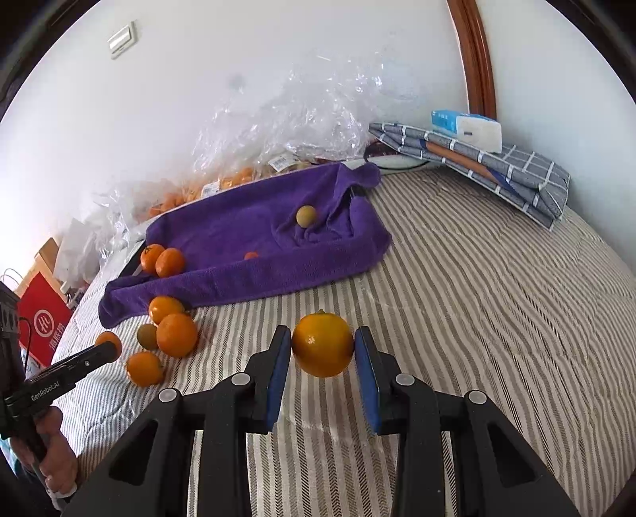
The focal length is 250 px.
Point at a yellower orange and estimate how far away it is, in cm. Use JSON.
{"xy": [322, 344], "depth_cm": 11.1}
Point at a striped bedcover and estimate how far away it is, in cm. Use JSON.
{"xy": [497, 318], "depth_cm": 14.6}
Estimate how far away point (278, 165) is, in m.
0.402
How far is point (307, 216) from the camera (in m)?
0.265
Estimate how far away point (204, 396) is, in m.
0.072
